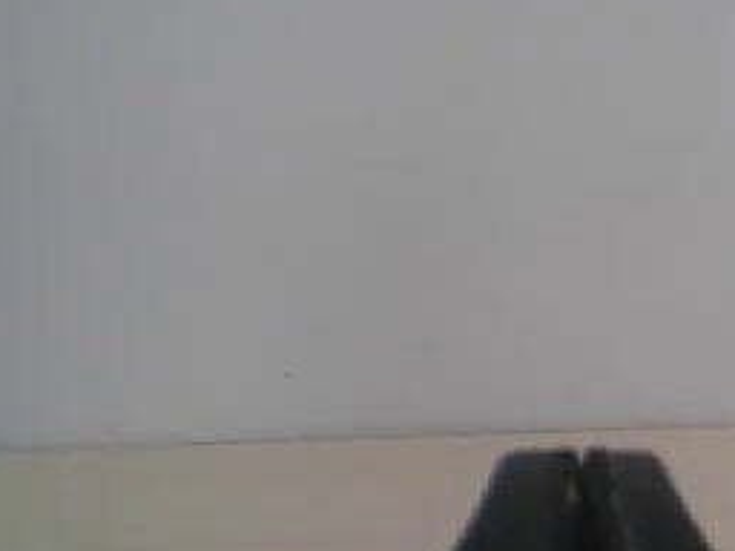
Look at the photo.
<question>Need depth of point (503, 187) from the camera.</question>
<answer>67.2cm</answer>
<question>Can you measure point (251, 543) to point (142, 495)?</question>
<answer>7.0cm</answer>
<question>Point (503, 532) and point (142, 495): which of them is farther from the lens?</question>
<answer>Point (142, 495)</answer>
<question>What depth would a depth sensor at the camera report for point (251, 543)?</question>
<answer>62.6cm</answer>
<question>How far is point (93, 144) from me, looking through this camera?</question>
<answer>66.1cm</answer>
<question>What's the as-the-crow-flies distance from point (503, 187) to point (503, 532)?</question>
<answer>57.7cm</answer>
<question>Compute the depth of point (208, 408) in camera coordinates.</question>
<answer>71.0cm</answer>
